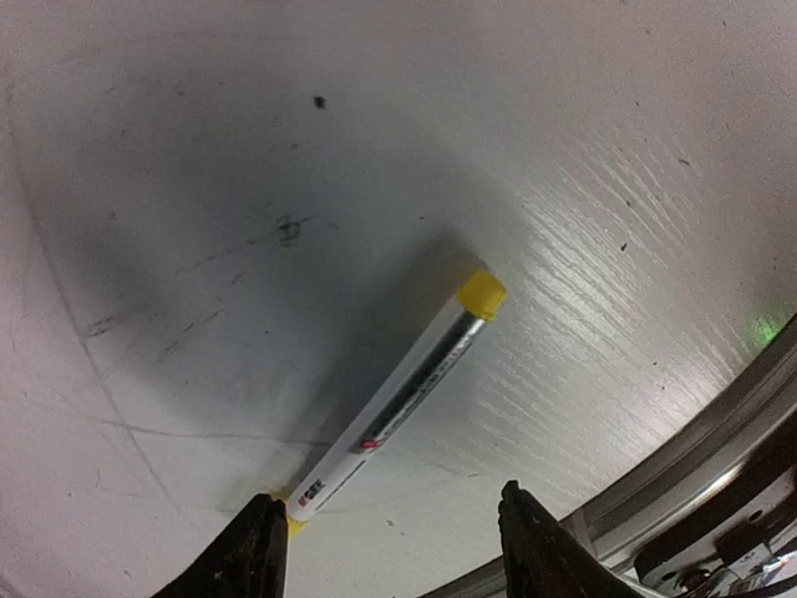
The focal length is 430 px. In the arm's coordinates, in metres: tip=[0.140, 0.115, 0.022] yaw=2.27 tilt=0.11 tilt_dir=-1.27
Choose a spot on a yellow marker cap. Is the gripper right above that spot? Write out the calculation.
Yellow marker cap: pixel (482, 293)
Spot straight below the gripper: (409, 428)
Gap right in the picture ≈ 0.016 m
Gap up in the picture ≈ 0.048 m
Picture right, in the arm's axes = (cos(yaw), sin(yaw)) = (cos(2.27), sin(2.27)) = (-0.644, 0.765)
Picture up, in the arm's axes = (-sin(yaw), cos(yaw)) = (-0.765, -0.644)
Move = gap right * picture right + gap up * picture up = 0.016 * (-0.644, 0.765) + 0.048 * (-0.765, -0.644) = (-0.047, -0.019) m
New position = tip + move = (0.140, 0.115) + (-0.047, -0.019) = (0.093, 0.096) m
Length of the move = sqrt((-0.047)^2 + (-0.019)^2) = 0.051 m
Lined up (within 0.02 m)? 0.051 >= 0.02, so no
